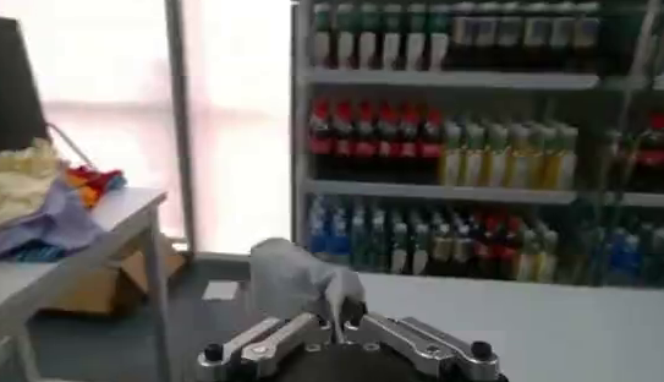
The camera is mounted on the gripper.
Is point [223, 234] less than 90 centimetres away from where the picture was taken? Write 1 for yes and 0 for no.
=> 0
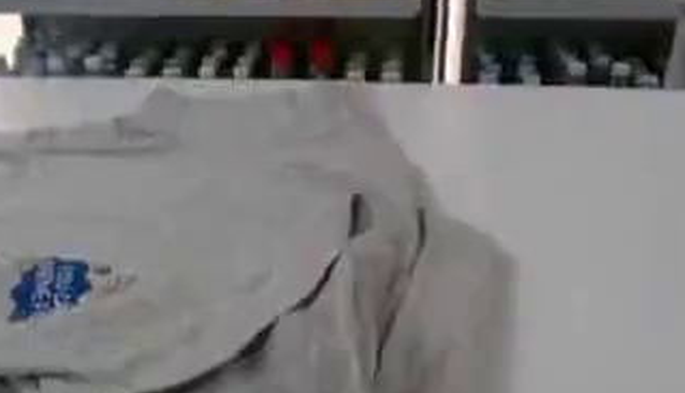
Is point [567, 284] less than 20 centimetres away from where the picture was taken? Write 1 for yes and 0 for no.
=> 0
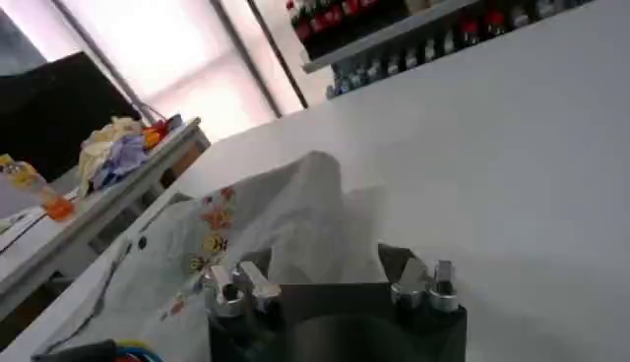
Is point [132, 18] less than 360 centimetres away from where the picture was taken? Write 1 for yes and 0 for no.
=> 1
